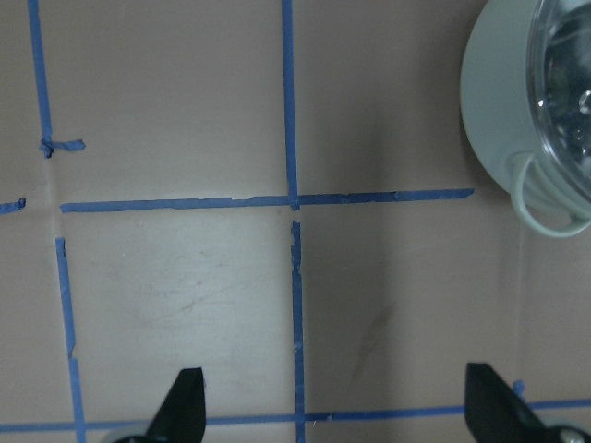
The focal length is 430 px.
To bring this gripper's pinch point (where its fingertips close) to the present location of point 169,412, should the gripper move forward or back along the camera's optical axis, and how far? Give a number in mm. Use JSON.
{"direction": "back", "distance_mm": 43}

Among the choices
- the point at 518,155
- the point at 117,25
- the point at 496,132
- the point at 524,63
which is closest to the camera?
the point at 524,63

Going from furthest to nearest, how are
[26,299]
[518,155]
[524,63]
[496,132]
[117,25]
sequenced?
[26,299] > [117,25] > [496,132] > [518,155] > [524,63]

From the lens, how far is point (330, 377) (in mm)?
460

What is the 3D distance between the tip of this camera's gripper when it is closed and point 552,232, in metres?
0.28

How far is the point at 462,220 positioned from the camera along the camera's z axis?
43.7 centimetres

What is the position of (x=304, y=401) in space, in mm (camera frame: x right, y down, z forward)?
(5, 197, 463)

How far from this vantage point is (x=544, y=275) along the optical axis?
448 millimetres

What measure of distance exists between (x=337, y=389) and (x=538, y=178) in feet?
0.95

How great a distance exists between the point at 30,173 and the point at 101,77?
0.12 m

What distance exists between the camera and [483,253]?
1.452 ft

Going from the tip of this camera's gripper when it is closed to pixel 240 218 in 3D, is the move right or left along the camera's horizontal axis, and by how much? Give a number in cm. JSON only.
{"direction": "left", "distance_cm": 7.1}

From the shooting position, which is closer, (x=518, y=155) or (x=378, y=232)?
(x=518, y=155)

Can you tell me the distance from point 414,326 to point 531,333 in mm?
127

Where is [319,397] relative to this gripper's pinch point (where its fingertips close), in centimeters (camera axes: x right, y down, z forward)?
(0.9, 13.3, 30.2)

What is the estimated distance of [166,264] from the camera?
0.44m

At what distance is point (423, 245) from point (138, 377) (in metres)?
0.33

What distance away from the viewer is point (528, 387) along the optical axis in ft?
1.53

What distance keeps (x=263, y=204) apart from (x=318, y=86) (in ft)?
0.42

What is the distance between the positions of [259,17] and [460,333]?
0.38 metres

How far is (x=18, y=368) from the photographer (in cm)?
45.1

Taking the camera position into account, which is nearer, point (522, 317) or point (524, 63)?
point (524, 63)

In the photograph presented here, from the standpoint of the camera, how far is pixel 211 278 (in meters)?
0.44

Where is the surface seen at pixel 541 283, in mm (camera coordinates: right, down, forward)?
(255, 66, 449)

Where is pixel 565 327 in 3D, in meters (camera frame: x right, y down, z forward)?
(0.285, 0.114, 0.457)

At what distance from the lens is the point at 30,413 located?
459mm

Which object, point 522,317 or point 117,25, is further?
point 522,317
